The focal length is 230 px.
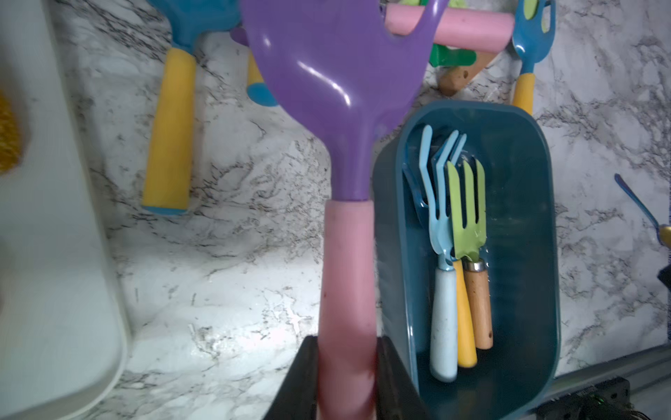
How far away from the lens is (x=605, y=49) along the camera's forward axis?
349mm

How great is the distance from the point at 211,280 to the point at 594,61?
21.86 inches

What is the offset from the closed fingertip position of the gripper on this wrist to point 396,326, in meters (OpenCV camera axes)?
(0.042, 0.031, 0.087)

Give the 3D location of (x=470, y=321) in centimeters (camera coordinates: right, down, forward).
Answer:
(12.5, 9.8, 22.8)

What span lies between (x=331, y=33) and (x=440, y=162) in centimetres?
16.7

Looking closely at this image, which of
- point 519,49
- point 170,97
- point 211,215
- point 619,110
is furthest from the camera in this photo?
point 619,110

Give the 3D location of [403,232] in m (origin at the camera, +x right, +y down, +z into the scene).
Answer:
(0.042, 0.012, 0.159)

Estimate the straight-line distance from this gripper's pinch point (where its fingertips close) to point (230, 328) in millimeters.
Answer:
128

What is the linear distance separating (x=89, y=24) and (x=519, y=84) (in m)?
0.382

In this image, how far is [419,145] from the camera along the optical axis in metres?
0.200

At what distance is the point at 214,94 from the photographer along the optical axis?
0.587 feet

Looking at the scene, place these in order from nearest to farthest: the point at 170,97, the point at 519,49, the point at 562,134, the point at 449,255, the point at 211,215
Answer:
the point at 170,97 < the point at 211,215 < the point at 449,255 < the point at 519,49 < the point at 562,134

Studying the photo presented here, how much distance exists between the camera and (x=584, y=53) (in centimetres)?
33.2

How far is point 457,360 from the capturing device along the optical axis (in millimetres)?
228

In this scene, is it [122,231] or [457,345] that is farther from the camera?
[457,345]

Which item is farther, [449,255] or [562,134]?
[562,134]

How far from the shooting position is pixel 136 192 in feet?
0.536

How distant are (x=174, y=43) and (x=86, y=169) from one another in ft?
0.314

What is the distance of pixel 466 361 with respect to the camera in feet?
0.742

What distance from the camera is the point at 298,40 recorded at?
0.218ft

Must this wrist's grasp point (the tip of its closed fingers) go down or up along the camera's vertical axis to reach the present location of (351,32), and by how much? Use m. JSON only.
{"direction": "up", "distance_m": 0.103}

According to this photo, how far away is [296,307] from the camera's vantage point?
0.200m

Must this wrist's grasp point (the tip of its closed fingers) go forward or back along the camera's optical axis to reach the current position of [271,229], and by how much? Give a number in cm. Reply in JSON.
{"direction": "forward", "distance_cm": 9.8}

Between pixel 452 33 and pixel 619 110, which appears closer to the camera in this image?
pixel 452 33

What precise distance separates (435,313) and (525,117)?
0.583 ft

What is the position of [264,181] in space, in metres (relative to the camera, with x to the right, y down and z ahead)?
(-0.063, -0.024, 0.191)

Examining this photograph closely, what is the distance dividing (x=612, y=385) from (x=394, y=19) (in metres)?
0.507
